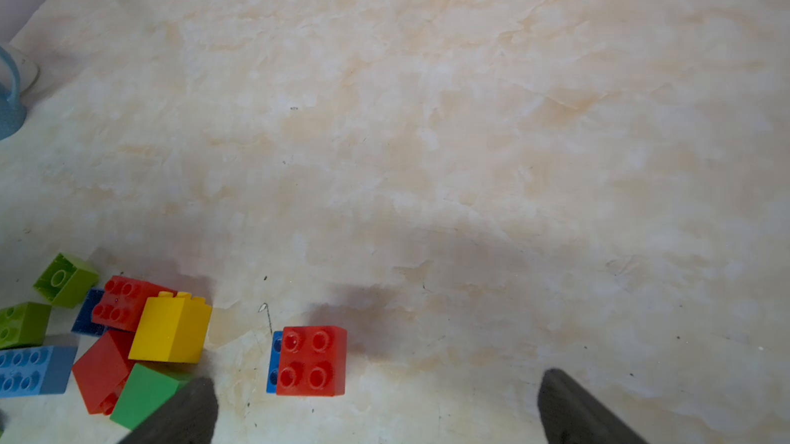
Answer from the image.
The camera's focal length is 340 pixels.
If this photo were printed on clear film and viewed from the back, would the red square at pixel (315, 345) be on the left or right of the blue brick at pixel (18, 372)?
left
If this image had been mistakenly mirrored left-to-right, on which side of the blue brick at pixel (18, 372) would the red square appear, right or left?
left
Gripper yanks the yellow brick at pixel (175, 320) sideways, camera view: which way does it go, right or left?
right
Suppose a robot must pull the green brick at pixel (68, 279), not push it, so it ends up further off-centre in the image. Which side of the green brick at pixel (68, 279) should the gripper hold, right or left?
left
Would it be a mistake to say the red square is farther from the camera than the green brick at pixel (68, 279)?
yes
